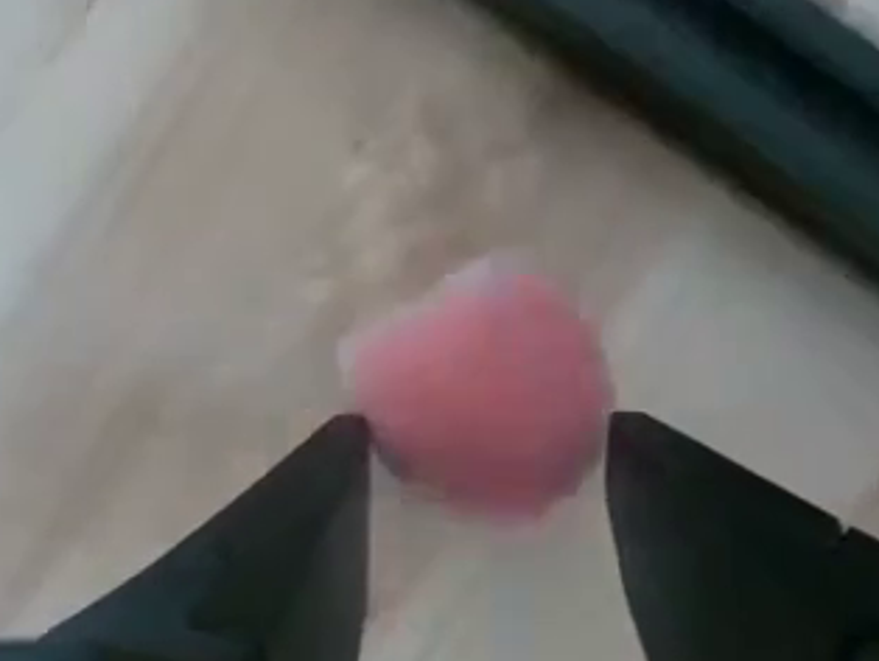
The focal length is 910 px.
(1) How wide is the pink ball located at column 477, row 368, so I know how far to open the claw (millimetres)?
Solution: About 34 millimetres.
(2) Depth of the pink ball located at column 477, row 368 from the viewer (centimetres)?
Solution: About 12.5 centimetres.
